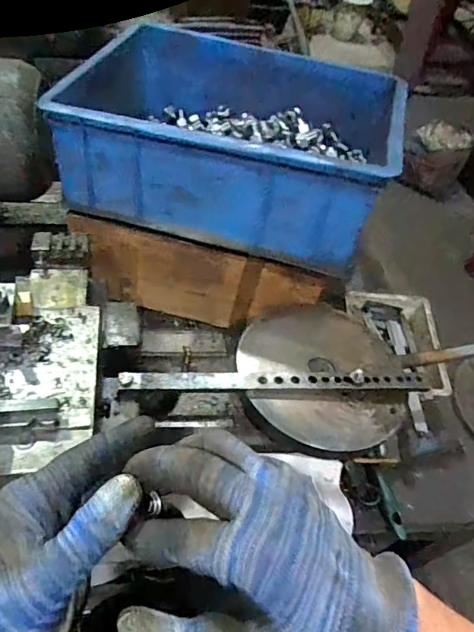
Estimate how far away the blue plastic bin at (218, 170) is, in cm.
64.9
